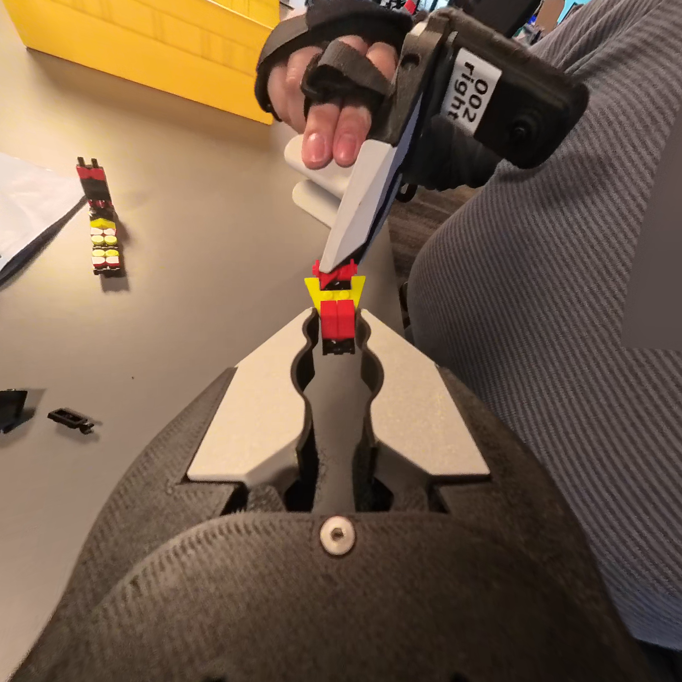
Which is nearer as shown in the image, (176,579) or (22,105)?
(176,579)

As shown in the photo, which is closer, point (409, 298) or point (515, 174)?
point (515, 174)

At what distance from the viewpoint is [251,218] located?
1.008ft

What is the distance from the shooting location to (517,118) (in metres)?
0.173

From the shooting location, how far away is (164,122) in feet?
1.094

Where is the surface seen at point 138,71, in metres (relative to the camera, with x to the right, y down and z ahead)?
(-0.241, -0.321, 0.340)

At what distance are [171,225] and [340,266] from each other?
21.0 cm

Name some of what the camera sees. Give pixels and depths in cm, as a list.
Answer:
- yellow box (147, 48): 32.3 cm
- table (184, 184): 29.6 cm
- booklet (29, 210): 21.9 cm

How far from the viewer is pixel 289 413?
79 mm

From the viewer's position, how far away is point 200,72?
348 millimetres

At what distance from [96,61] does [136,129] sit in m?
0.109

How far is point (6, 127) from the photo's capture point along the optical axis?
0.829ft

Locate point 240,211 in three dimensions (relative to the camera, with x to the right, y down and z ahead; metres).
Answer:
(-0.108, -0.139, 0.307)

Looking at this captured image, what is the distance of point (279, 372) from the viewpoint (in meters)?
0.093

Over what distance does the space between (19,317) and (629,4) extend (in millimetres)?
443

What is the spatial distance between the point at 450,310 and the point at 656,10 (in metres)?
0.208

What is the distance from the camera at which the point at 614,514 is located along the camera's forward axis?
0.137 m

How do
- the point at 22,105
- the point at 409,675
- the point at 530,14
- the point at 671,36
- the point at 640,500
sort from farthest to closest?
the point at 530,14, the point at 22,105, the point at 671,36, the point at 640,500, the point at 409,675
